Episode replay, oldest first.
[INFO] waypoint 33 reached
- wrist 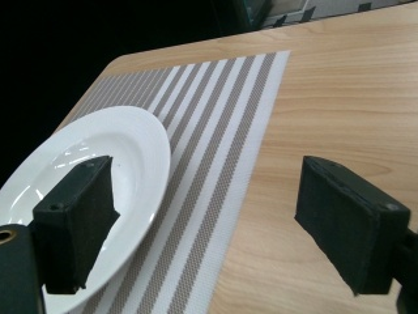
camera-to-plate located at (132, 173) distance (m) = 0.268
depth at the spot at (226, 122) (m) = 0.269
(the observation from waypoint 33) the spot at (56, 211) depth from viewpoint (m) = 0.064
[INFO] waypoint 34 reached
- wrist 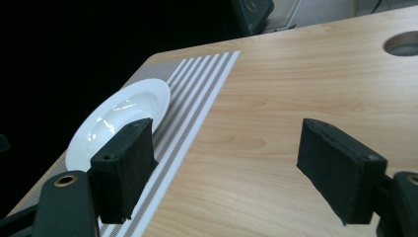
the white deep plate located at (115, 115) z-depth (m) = 0.419
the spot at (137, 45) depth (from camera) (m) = 1.189
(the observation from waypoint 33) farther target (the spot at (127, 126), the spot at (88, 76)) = spot at (88, 76)
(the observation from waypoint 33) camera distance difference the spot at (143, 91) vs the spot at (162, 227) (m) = 0.142
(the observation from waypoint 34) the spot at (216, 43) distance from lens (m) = 0.474
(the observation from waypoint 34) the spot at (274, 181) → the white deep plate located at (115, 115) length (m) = 0.329
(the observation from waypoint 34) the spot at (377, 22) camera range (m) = 0.294
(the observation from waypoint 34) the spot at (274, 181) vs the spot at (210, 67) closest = spot at (274, 181)
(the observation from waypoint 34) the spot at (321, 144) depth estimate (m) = 0.083
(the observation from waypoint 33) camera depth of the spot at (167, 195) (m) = 0.241
